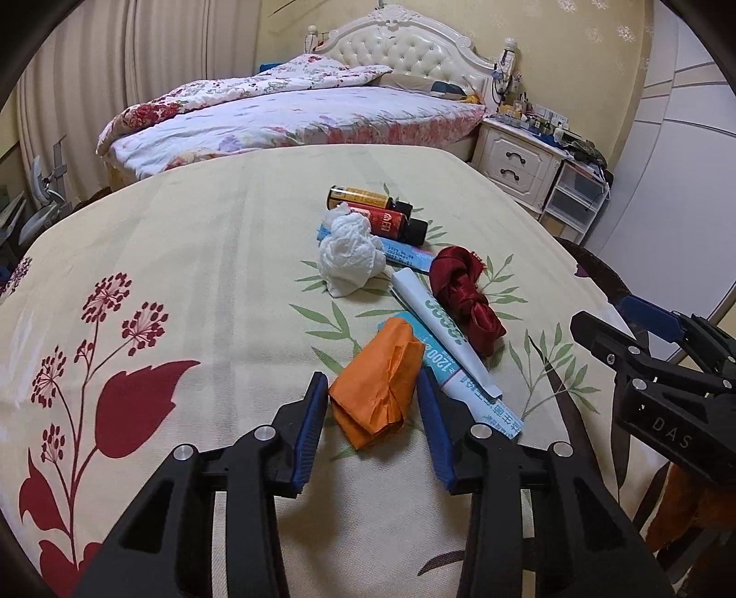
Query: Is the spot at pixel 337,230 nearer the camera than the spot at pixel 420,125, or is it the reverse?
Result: The spot at pixel 337,230
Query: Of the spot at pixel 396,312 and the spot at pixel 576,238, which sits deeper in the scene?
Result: The spot at pixel 576,238
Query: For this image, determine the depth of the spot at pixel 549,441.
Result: 120 millimeters
